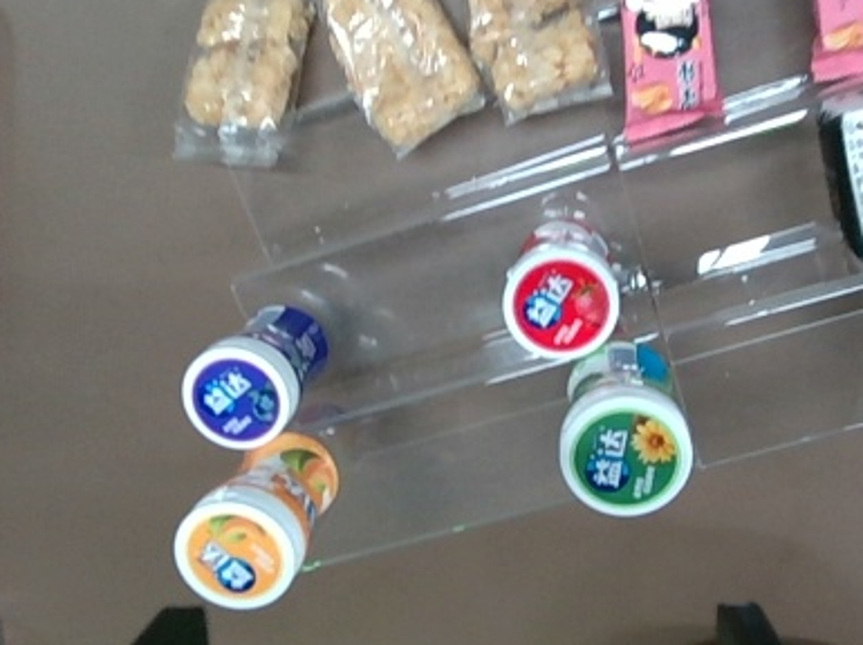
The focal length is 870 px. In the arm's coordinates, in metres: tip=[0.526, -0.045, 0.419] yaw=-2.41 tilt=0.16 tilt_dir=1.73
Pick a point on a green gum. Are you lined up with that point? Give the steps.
Green gum: pixel (628, 446)
Where the gripper would land: (556, 284)
Gap right in the picture ≈ 0.033 m
Gap up in the picture ≈ -0.054 m
Picture right, in the arm's axes = (cos(yaw), sin(yaw)) = (cos(-2.41), sin(-2.41)) = (-0.744, -0.668)
Picture up, in the arm's axes = (-sin(yaw), cos(yaw)) = (0.668, -0.744)
Move = gap right * picture right + gap up * picture up = 0.033 * (-0.744, -0.668) + (-0.054) * (0.668, -0.744) = (-0.061, 0.018) m
New position = tip + move = (0.526, -0.045) + (-0.061, 0.018) = (0.465, -0.027) m
Length of the move = sqrt((-0.061)^2 + 0.018^2) = 0.064 m
Lined up (within 0.02 m)? 0.064 >= 0.02, so no
